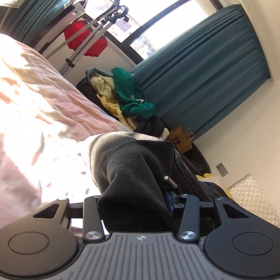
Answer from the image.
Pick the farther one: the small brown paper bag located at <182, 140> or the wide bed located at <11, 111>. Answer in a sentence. Of the small brown paper bag located at <182, 140> and the wide bed located at <11, 111>, the more distant from the viewpoint is the small brown paper bag.
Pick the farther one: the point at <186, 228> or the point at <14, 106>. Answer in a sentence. Of the point at <186, 228> and the point at <14, 106>, the more distant from the viewpoint is the point at <14, 106>.
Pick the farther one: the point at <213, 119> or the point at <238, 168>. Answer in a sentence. Of the point at <213, 119> and the point at <238, 168>, the more distant from the viewpoint is the point at <213, 119>.
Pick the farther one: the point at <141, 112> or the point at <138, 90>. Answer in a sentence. Of the point at <141, 112> and the point at <138, 90>, the more distant from the viewpoint is the point at <138, 90>.
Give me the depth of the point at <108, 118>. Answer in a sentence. The estimated depth of the point at <108, 118> from the camera is 0.65 m.
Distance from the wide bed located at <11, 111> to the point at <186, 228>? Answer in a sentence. The vector from the point at <186, 228> to the wide bed located at <11, 111> has a length of 0.40 m.
